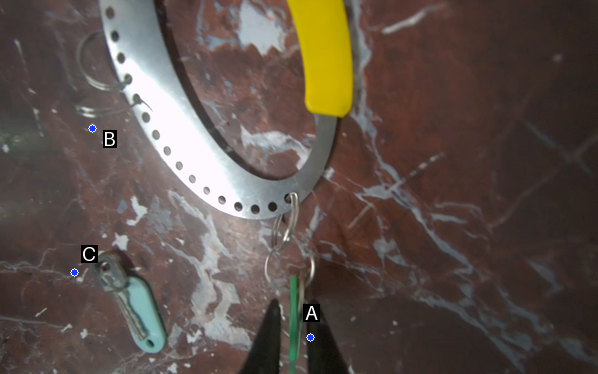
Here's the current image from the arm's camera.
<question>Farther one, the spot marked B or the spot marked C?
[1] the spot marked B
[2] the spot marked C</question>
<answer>[2]</answer>
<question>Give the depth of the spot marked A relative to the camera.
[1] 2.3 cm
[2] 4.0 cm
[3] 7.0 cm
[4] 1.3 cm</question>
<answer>[3]</answer>
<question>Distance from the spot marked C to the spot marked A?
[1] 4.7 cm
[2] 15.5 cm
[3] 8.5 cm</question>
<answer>[2]</answer>
